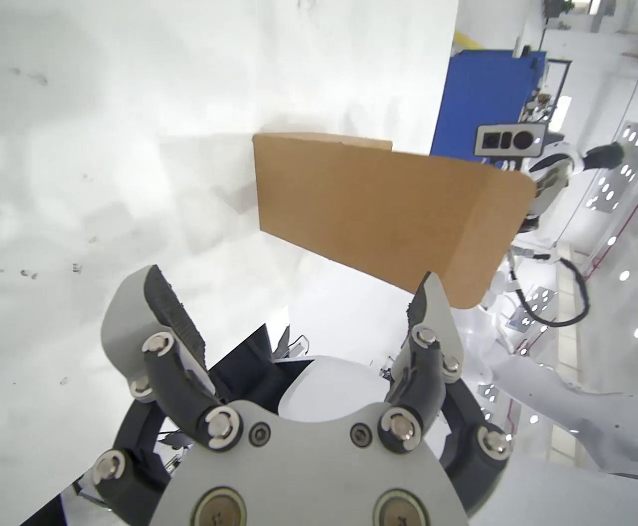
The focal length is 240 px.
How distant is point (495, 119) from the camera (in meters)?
0.792

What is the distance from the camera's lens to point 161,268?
6.37 inches

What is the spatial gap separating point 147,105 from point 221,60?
0.184 feet

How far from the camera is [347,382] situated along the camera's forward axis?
414mm

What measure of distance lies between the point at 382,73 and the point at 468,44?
326.9 centimetres

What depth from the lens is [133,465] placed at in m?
0.061

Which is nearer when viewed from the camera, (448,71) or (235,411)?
(235,411)

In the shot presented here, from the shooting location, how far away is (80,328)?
13.5cm

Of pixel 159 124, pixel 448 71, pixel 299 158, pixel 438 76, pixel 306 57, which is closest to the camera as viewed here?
pixel 159 124

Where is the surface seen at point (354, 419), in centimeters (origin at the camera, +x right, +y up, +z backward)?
(1.2, -4.0, -6.2)

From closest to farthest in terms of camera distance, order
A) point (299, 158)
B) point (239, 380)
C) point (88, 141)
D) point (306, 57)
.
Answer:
point (88, 141) < point (299, 158) < point (306, 57) < point (239, 380)

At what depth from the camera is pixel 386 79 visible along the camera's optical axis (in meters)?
0.287

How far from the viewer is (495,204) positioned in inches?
4.58

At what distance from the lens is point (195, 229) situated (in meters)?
0.171

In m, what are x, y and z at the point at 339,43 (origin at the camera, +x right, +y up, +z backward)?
(0.026, 0.208, -0.208)

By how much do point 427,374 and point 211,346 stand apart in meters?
0.205

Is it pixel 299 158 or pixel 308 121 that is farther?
pixel 308 121

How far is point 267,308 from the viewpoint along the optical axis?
27.3 centimetres

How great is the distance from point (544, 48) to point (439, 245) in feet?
24.284

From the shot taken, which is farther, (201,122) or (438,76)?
(438,76)

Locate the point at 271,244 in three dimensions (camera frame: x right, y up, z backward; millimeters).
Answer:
(-39, 25, -239)

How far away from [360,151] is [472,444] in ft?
0.461

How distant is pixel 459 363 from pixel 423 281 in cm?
4.6
